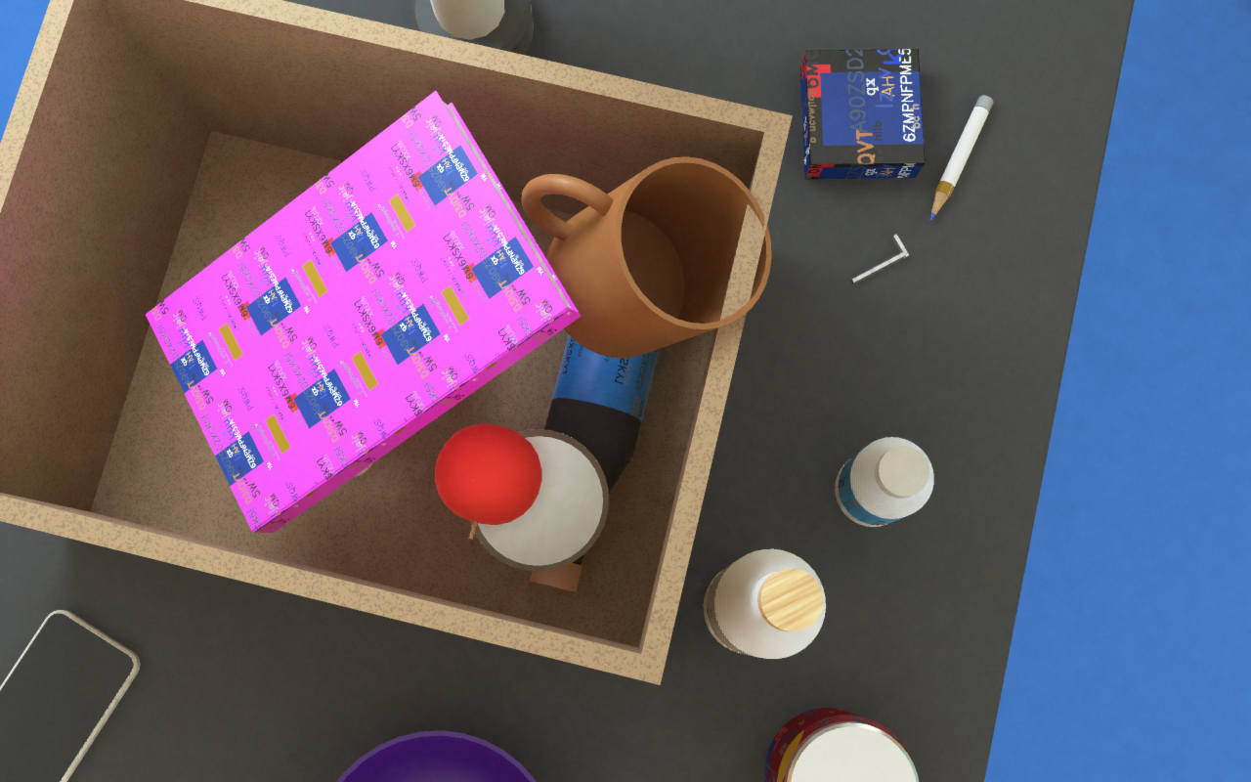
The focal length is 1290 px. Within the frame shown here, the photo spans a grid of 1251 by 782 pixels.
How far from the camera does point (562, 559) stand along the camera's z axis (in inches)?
30.23

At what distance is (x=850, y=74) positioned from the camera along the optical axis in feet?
2.889

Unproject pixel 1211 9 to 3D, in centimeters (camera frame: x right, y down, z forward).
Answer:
(83.3, -54.3, 183.0)

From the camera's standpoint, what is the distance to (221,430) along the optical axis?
698 millimetres

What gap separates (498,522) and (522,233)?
0.166 m

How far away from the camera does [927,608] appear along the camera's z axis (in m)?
0.845

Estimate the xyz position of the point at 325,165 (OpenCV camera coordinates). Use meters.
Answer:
(-0.209, -0.157, 0.900)

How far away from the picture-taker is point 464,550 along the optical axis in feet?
2.791

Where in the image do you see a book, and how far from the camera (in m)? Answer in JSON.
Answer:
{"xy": [359, 315], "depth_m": 0.680}

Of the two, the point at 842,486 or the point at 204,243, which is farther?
the point at 204,243

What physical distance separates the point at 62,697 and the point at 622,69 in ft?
1.852

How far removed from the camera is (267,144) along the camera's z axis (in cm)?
90.3

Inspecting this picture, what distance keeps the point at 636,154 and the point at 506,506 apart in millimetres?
218

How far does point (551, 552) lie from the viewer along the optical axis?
30.20 inches

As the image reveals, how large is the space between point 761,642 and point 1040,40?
0.501m

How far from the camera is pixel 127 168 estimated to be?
2.607 feet

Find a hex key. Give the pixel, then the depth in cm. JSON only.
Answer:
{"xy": [885, 263], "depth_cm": 88.4}

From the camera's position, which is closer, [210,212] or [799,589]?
[799,589]

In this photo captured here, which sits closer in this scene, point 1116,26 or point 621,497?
point 621,497
